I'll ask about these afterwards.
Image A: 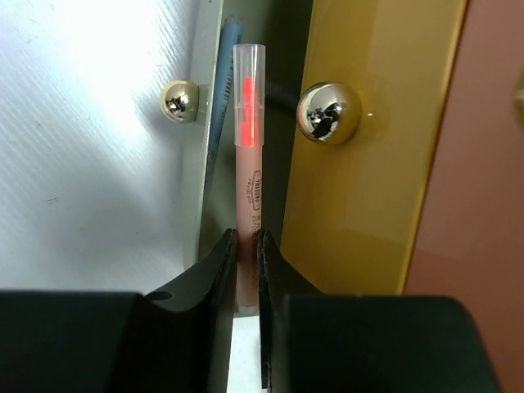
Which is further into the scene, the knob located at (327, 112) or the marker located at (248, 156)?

The marker is more distant.

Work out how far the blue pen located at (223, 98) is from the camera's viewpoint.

The camera is 5.8 in from the blue pen located at (223, 98).

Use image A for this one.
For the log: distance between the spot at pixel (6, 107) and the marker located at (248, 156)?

About 6.4 in.

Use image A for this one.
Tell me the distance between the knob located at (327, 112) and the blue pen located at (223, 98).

About 2.2 in, straight-line.

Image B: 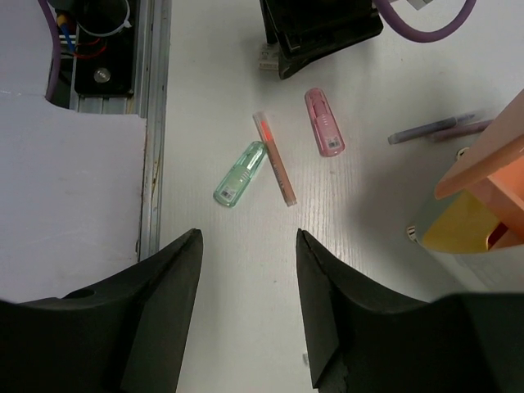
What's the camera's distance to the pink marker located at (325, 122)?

It's roughly 14.9 in from the lens.

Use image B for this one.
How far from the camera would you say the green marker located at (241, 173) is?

The depth is 14.8 in.

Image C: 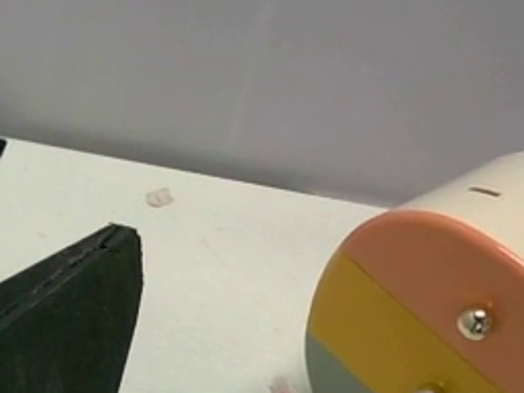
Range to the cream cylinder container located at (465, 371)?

Depth: 19.5 in.

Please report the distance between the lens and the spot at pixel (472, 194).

Around 20.5 in.

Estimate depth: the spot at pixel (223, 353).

It's roughly 27.0 in from the lens.

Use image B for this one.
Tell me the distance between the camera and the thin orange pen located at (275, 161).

The thin orange pen located at (275, 161) sits about 14.9 in away.

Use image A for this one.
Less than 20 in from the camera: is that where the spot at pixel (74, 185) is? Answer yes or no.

yes

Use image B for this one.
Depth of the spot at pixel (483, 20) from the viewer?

I'd say 16.1 in.

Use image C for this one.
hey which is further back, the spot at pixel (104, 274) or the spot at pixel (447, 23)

The farther one is the spot at pixel (447, 23).

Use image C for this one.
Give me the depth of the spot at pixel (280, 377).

Roughly 26.7 in from the viewpoint.

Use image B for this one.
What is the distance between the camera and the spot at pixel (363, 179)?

It's about 15.1 in away.

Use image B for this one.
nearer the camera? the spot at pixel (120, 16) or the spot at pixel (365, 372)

That's the spot at pixel (365, 372).

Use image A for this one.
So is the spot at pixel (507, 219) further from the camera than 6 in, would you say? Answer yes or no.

no

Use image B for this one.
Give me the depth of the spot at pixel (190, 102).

Roughly 15.5 in from the viewpoint.

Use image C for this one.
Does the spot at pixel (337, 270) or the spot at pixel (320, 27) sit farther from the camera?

The spot at pixel (320, 27) is further away.

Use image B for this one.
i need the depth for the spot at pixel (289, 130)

Estimated at 15.4 in.

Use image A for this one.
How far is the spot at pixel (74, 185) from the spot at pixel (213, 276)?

Roughly 6.7 in in a straight line.

